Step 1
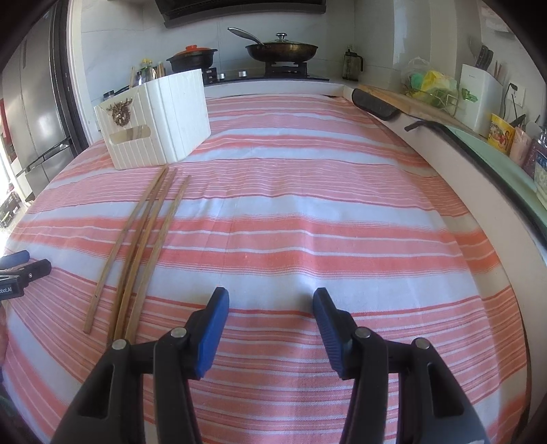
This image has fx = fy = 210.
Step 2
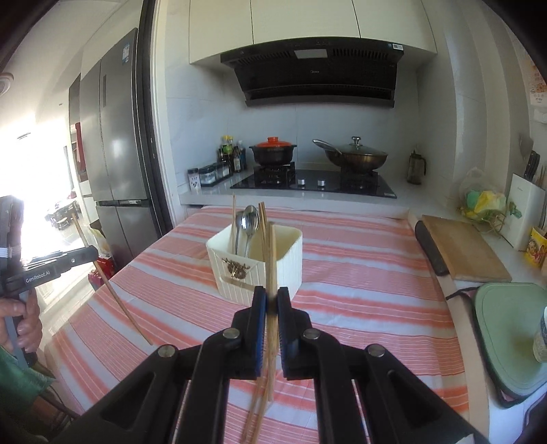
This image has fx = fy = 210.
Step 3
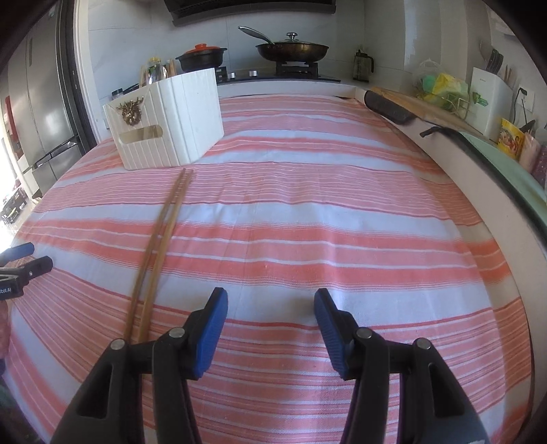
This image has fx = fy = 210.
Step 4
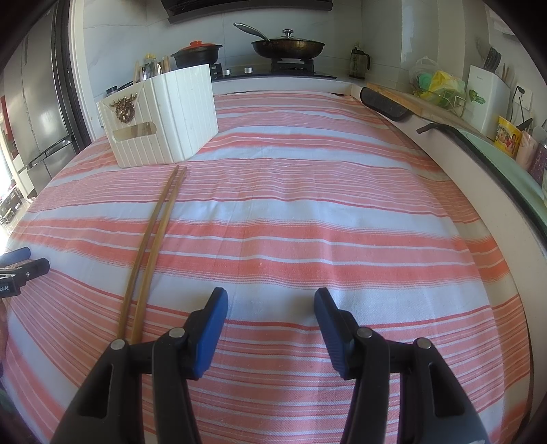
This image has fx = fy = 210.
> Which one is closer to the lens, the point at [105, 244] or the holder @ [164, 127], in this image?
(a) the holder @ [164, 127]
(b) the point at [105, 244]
(b) the point at [105, 244]
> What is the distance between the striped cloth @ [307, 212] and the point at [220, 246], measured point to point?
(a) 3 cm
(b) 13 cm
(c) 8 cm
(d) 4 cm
(c) 8 cm
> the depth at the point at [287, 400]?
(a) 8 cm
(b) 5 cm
(a) 8 cm
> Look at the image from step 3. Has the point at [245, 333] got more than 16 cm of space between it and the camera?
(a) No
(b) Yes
(a) No
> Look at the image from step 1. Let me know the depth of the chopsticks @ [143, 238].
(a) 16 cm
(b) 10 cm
(a) 16 cm
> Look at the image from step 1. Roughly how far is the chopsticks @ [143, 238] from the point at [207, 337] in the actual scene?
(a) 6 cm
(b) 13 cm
(b) 13 cm
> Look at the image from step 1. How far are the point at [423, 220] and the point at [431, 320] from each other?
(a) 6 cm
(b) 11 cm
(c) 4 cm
(b) 11 cm
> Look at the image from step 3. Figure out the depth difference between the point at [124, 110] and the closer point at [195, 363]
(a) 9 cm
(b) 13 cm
(b) 13 cm
